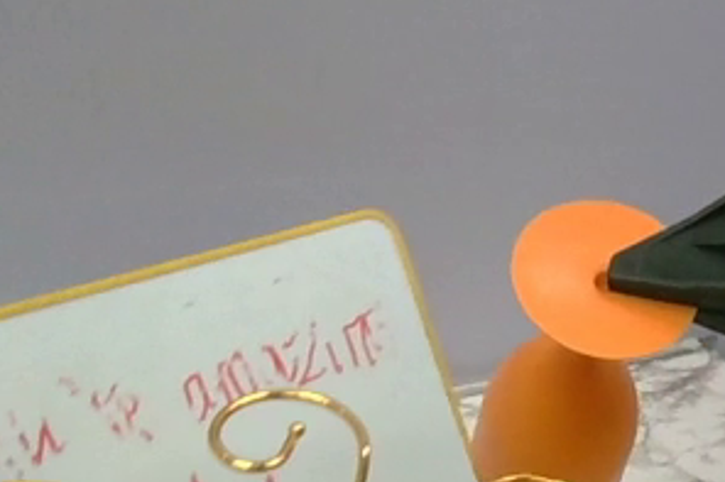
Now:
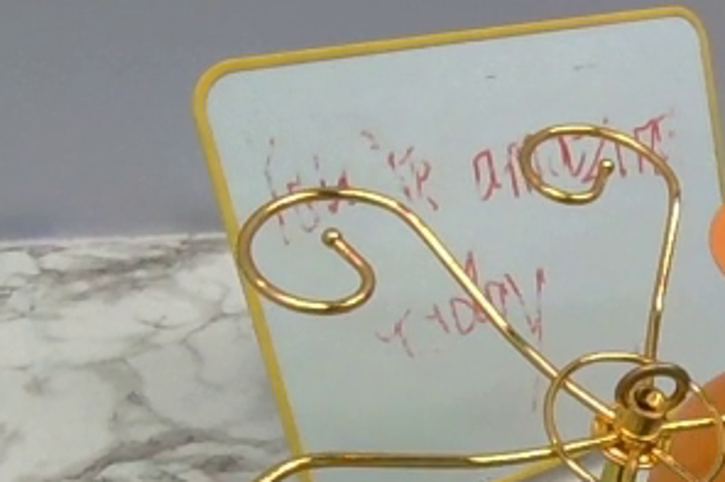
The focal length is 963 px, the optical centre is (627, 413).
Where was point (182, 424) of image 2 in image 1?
out of view
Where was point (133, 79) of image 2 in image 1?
out of view
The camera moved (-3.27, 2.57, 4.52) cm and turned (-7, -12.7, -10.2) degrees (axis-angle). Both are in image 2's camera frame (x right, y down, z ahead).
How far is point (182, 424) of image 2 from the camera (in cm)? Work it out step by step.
In image 1: out of view, so can't triangulate
Depth ≈ 62.7 cm
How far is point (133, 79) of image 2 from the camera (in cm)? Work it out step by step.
In image 1: out of view, so can't triangulate
Depth ≈ 64.1 cm
